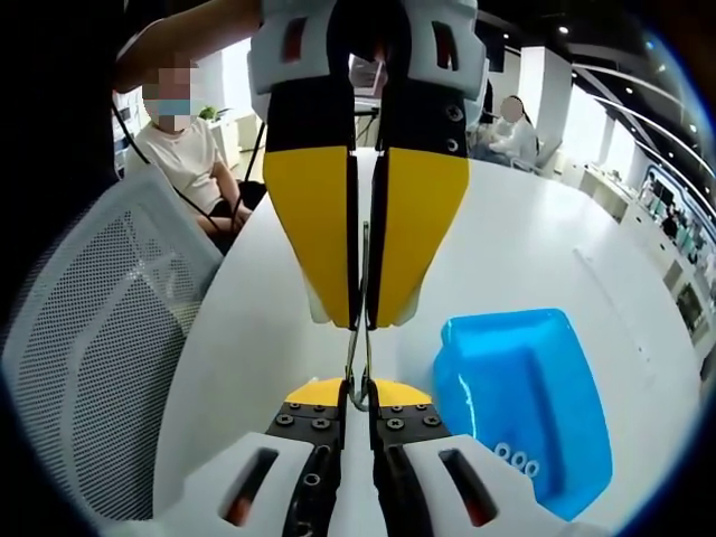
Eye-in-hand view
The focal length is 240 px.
Depth reading at the surface at (324, 355)?
Answer:
18cm
In three-dimensional space, how far apart are the surface at (324, 355) and the surface at (226, 352)?
Answer:
9cm
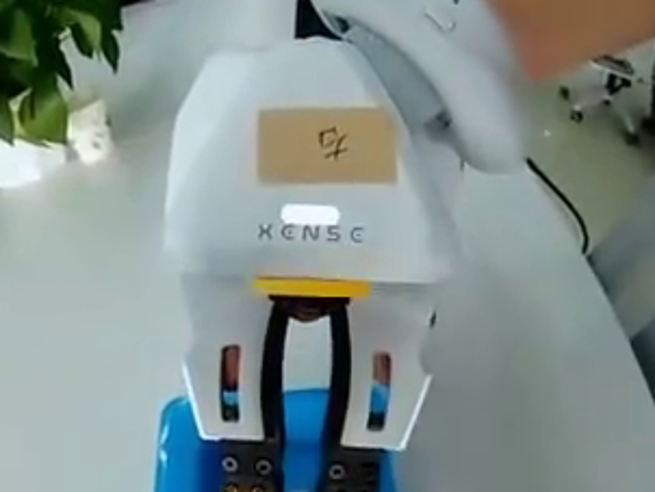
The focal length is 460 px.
Depth reading at the surface at (430, 87)?
Answer:
9cm
In three-dimensional space, how far apart are the surface at (196, 438) and the surface at (430, 87)?
Answer:
24cm
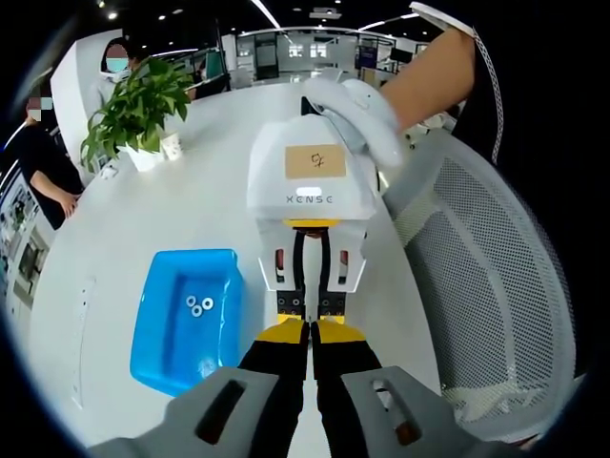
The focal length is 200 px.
Depth reading at the surface at (309, 376)?
Answer:
17cm
In three-dimensional space, how far apart are the surface at (469, 243) and the surface at (233, 117)?
Answer:
85cm
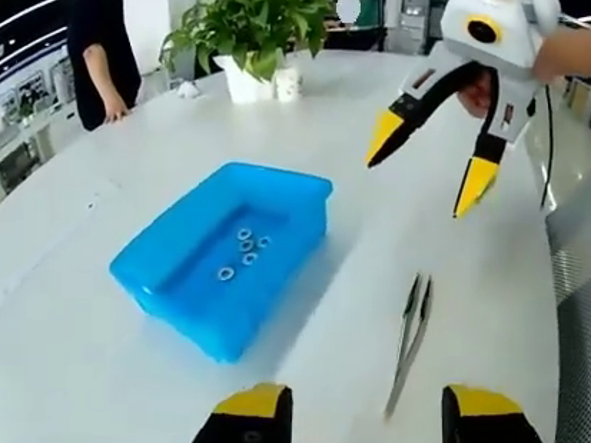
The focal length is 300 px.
Depth reading at the surface at (520, 205)?
Answer:
29cm
In three-dimensional space, how far apart are the surface at (209, 306) and the surface at (584, 249)?
Answer:
37cm
